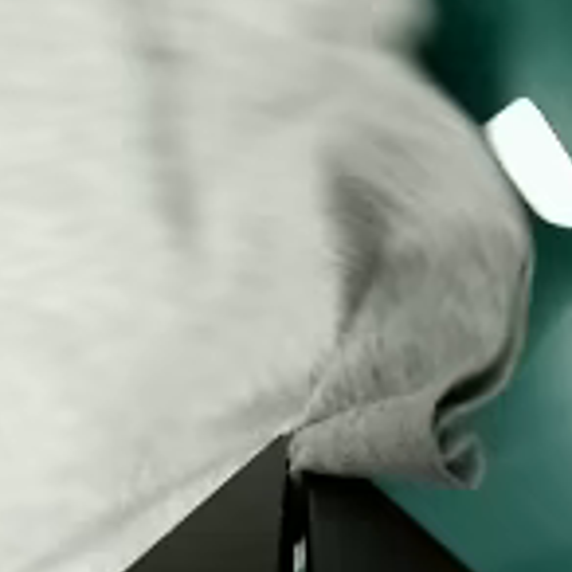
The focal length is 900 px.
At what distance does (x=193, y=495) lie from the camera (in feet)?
0.73

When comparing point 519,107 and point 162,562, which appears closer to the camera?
point 162,562

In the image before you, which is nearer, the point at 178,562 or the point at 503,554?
the point at 178,562

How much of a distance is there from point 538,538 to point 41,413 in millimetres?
131

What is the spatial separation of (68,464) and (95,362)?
0.03 m

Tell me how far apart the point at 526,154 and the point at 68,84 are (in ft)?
0.36

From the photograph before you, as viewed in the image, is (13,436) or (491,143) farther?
(13,436)

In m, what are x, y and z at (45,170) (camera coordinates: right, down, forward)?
(-0.060, -0.029, 0.224)

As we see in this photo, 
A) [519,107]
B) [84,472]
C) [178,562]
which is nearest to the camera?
[178,562]

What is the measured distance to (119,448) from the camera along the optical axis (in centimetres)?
23.0

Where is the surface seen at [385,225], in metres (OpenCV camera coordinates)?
(0.020, -0.012, 0.181)

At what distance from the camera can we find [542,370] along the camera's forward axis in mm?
183

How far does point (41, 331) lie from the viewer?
235 mm

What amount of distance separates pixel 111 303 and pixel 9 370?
43 mm

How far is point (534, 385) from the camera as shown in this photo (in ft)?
0.61

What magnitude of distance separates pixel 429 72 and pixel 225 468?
0.10 m

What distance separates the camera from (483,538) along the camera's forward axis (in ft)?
0.67

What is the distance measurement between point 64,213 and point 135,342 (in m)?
0.04

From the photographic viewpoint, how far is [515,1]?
16.5 centimetres

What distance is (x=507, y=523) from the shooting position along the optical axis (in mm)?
199

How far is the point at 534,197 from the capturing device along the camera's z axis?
0.17 metres

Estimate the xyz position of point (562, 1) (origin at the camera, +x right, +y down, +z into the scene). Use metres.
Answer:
(0.048, -0.049, 0.161)

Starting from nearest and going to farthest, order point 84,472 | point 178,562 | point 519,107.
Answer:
1. point 178,562
2. point 519,107
3. point 84,472
